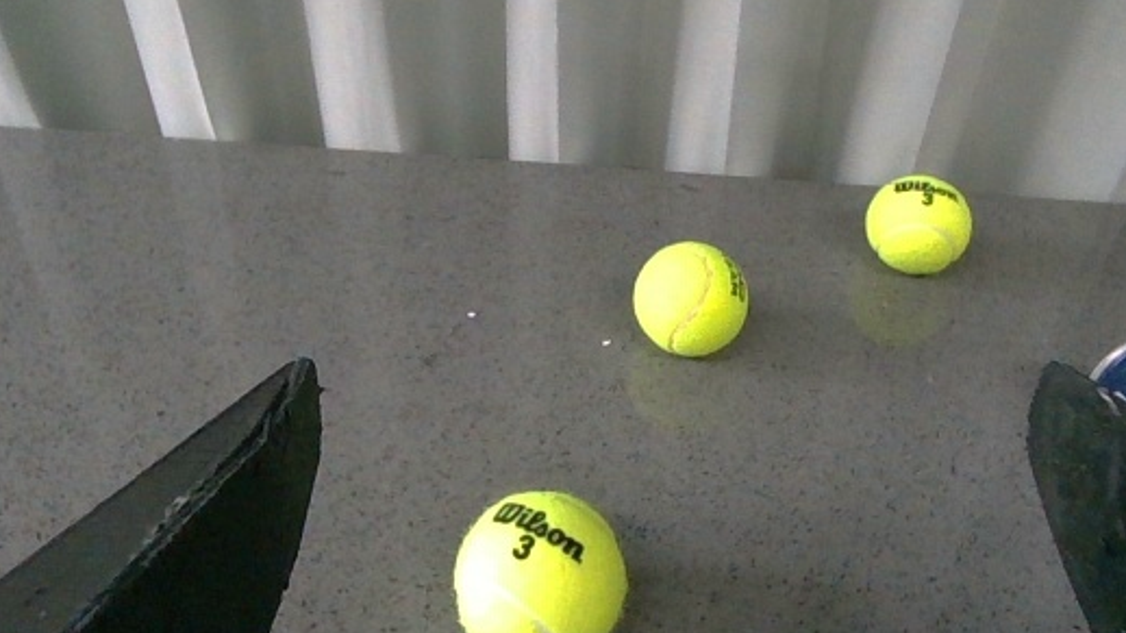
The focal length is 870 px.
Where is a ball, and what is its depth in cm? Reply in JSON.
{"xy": [538, 571], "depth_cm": 32.4}
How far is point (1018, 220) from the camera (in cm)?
68.3
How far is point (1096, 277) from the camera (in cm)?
61.8
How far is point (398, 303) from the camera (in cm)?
54.7
